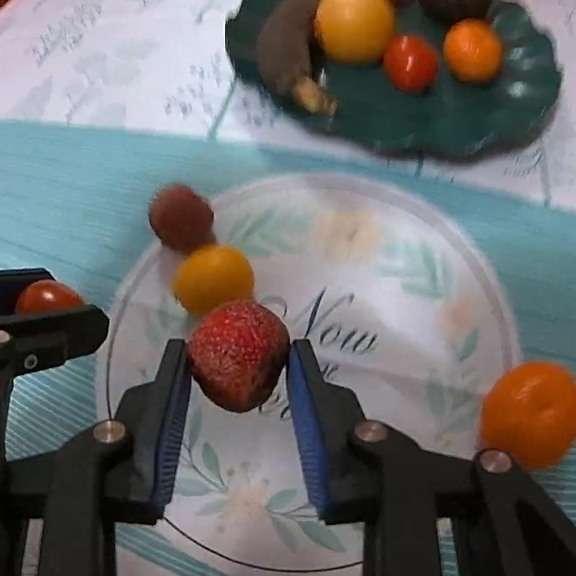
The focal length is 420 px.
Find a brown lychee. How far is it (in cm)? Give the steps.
Pixel: (182, 216)
Edge pixels: (152, 230), (210, 206)
Span in the image = √((210 − 152)² + (230 − 206)²) = 63 px
Actual span ≈ 3.1 cm
Distance from the camera = focal length × actual span / span in the image = 420 × 3.1 / 63 = 20.7 cm
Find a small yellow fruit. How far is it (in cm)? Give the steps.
Pixel: (213, 279)
Edge pixels: (172, 292), (249, 264)
Span in the image = √((249 − 172)² + (292 − 264)²) = 82 px
Actual span ≈ 3.7 cm
Distance from the camera = focal length × actual span / span in the image = 420 × 3.7 / 82 = 19.0 cm
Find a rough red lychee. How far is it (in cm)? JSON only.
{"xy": [237, 363], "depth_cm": 9.9}
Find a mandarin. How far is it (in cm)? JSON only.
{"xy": [532, 416], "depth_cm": 11.7}
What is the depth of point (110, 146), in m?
0.27
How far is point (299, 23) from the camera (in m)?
0.25
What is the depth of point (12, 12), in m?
0.47
